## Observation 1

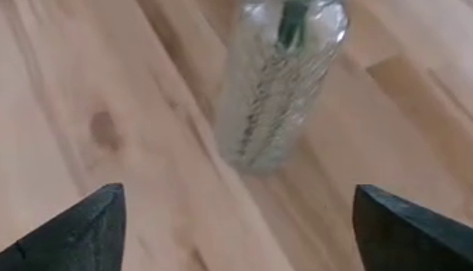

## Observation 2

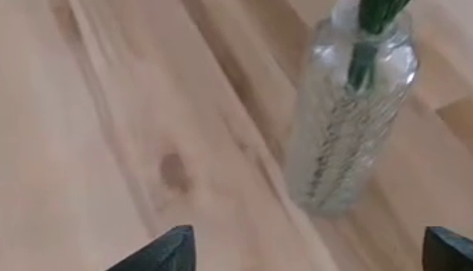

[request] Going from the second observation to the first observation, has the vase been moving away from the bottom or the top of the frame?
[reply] The bottom.
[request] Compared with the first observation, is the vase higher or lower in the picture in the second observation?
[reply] Lower.
